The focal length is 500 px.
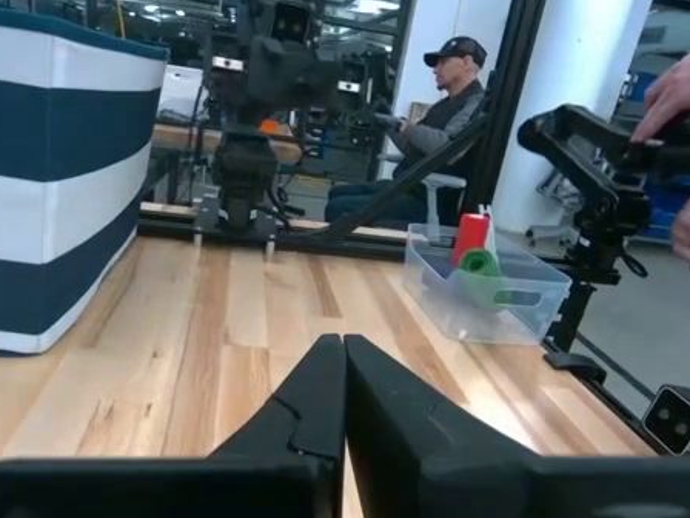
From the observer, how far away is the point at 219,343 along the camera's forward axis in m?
0.471

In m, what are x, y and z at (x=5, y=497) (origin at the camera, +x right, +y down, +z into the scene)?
(-0.024, 0.017, 0.033)

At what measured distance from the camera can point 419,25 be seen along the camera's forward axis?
179.78 inches

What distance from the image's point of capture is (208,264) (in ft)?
2.153

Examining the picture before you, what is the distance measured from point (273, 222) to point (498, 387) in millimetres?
424

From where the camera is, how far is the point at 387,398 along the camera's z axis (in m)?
0.075

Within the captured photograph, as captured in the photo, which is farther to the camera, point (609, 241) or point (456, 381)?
point (609, 241)

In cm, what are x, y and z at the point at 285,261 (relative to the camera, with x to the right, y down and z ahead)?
(-8.7, 0.4, 71.6)

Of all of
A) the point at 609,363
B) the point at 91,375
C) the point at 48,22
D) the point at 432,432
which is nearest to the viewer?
the point at 432,432

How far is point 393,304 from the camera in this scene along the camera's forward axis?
25.08 inches

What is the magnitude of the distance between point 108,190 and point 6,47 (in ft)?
0.538

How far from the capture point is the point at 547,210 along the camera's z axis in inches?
182.03

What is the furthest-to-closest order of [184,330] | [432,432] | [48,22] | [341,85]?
[341,85] > [184,330] > [48,22] > [432,432]

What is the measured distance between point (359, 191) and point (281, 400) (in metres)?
2.617

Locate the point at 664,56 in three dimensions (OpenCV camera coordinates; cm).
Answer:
(281.1, -178.8, 466.7)

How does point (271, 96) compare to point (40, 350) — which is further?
point (271, 96)

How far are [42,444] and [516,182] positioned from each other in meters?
4.629

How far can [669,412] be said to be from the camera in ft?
1.410

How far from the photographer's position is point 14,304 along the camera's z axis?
0.369 metres

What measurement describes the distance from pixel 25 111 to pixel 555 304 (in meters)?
0.537

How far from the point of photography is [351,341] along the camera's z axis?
0.103 metres

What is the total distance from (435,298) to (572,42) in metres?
4.367

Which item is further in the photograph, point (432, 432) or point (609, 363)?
point (609, 363)
